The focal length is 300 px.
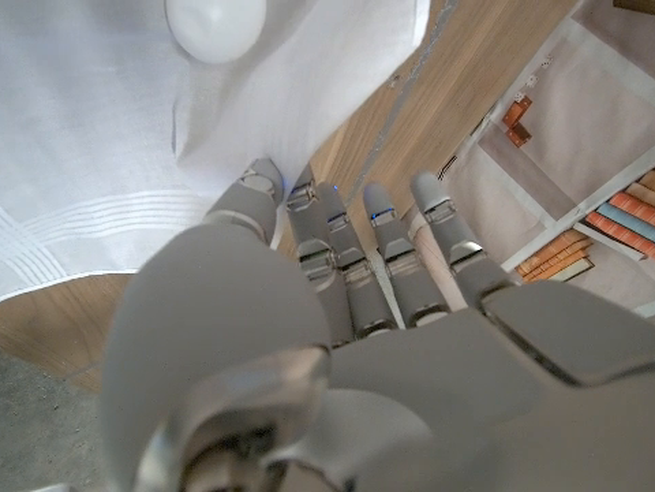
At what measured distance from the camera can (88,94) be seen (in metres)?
0.18

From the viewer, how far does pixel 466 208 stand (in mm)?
654

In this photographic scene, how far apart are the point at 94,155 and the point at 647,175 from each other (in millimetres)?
621

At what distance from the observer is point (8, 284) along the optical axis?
0.24 m

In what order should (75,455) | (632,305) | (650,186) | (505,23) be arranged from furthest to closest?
(75,455) → (632,305) → (650,186) → (505,23)

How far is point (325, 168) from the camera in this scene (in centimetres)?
39.2

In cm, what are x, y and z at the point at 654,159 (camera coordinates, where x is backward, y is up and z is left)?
(-41.1, 10.1, -41.6)

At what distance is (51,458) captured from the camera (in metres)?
0.54

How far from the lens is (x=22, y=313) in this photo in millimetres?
284

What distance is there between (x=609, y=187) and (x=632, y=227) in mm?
59

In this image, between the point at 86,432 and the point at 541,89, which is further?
the point at 86,432

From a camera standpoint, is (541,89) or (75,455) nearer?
(541,89)

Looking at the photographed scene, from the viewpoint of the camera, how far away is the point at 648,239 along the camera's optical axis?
44.2cm

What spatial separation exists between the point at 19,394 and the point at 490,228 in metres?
0.96

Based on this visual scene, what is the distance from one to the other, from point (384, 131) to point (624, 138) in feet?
1.06

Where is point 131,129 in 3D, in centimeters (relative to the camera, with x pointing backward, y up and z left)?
(-20.6, 7.4, 13.6)

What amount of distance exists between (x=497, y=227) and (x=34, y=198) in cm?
67.5

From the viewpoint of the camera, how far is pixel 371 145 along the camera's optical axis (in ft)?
1.36

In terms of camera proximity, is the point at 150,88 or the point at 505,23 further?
the point at 505,23

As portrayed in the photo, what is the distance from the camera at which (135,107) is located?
196 mm

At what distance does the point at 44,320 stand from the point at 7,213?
6.50 inches

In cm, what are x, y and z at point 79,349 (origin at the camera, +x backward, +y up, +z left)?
(-39.5, -12.9, 33.8)

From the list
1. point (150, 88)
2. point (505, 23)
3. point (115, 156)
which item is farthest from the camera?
point (505, 23)
